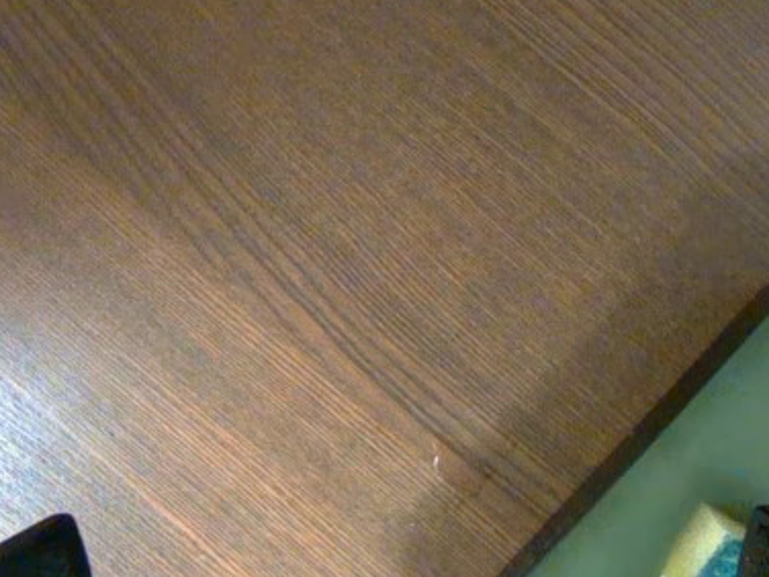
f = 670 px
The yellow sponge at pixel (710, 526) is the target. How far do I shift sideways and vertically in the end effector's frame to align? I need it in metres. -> right by 0.129 metres / down by 0.142 metres
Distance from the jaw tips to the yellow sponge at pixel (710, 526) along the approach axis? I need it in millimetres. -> 151 millimetres
